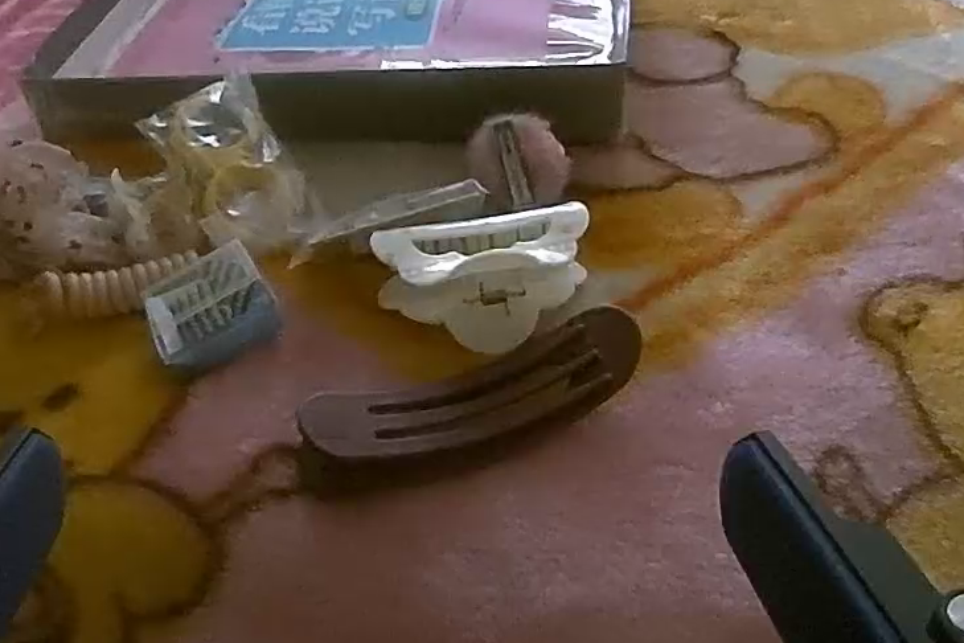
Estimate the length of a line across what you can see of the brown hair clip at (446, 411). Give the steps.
Actual size ≈ 10.4 cm
Edge pixels: (303, 457), (640, 350)
Apparent size = √((640 − 303)² + (457 − 350)²) = 354 px
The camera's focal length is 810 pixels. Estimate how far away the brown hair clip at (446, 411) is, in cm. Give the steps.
Distance = focal length × actual size ÷ apparent size = 810 × 10.4 ÷ 354 = 23.8 cm
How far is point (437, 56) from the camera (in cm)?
40.8
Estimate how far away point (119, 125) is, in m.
0.39
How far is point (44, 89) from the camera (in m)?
0.39
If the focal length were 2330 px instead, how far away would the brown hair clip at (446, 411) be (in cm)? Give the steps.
Distance = focal length × actual size ÷ apparent size = 2330 × 10.4 ÷ 354 = 68.5 cm
